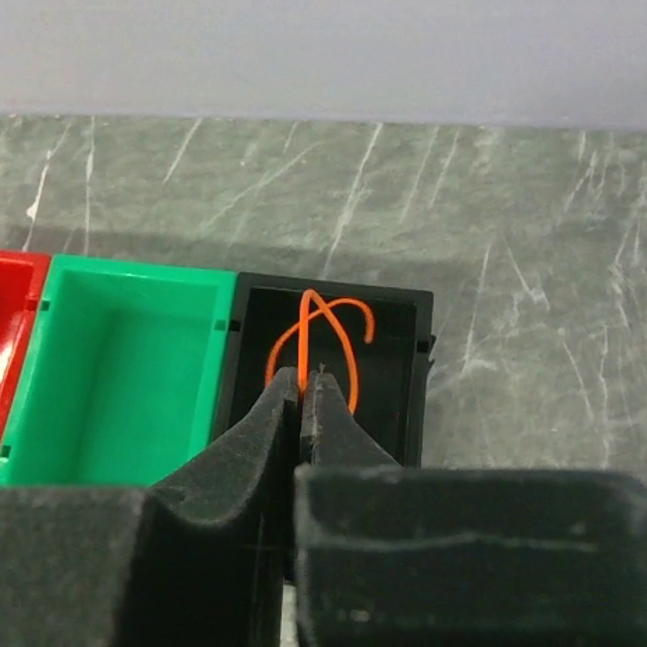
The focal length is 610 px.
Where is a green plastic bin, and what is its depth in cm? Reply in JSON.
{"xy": [122, 371], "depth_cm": 43.8}
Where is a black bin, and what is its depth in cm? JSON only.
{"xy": [265, 313], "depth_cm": 38.2}
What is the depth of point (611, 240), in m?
0.45
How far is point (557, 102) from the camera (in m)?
0.46
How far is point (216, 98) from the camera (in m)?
0.48
